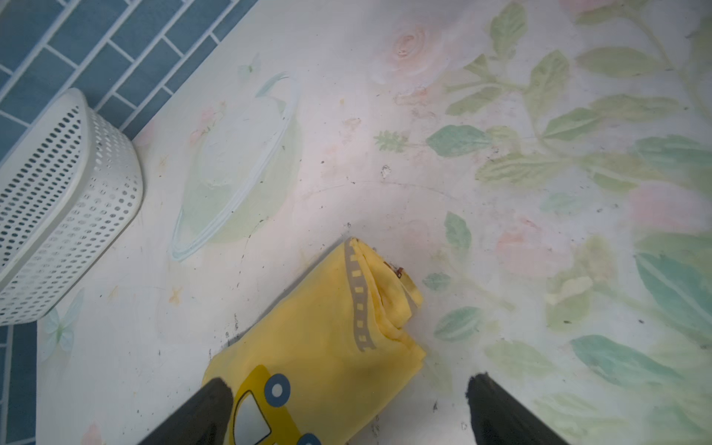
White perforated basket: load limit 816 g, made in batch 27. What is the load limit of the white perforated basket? 816 g
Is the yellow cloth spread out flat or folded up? The yellow cloth is folded up into a compact bundle.
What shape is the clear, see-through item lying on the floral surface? It is oval, with a rounded rim.
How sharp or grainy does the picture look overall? Slightly soft and grainy
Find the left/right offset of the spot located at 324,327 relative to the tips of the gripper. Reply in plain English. Best guess: 1.8 cm left.
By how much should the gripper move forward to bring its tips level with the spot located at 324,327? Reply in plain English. Still 7.2 cm.
